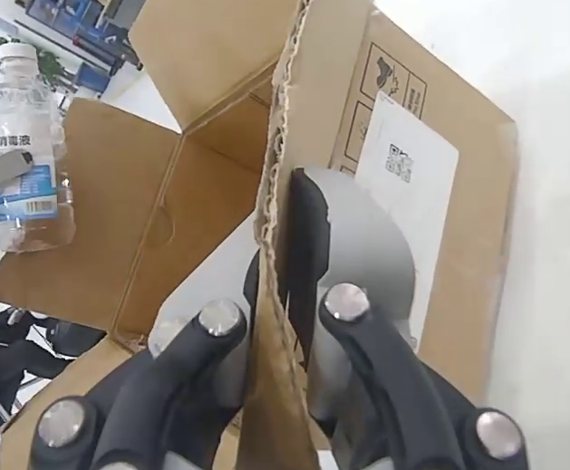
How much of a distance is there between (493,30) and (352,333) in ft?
1.335

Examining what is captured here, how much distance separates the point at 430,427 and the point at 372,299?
0.111ft

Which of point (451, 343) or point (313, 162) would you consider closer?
point (313, 162)

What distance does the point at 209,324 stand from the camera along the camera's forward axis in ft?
0.279

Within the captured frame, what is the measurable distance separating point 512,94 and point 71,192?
0.390 metres

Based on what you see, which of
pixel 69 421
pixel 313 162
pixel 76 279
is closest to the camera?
pixel 69 421

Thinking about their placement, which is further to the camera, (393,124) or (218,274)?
(393,124)

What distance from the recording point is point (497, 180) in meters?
0.271

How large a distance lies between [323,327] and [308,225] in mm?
33

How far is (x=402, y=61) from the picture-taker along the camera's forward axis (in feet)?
0.716

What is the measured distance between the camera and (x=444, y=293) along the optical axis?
233mm

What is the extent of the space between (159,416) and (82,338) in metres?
2.504

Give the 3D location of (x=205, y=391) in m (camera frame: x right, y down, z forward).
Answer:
(-0.015, 0.029, 0.082)

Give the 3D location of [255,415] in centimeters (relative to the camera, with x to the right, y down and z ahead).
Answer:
(-0.7, 4.0, 9.8)

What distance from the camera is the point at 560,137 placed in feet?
0.992

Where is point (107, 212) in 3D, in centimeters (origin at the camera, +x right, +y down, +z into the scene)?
(-17.1, -2.1, 41.1)

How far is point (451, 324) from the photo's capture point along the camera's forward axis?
235 mm

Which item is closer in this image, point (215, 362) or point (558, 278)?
point (215, 362)

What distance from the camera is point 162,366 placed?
7.8 centimetres

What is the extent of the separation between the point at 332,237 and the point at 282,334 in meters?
0.024

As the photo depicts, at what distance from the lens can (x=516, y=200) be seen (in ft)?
1.034

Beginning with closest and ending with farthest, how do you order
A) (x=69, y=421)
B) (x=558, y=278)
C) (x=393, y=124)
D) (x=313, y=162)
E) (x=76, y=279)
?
(x=69, y=421) → (x=313, y=162) → (x=393, y=124) → (x=558, y=278) → (x=76, y=279)

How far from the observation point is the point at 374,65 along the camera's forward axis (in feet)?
0.674
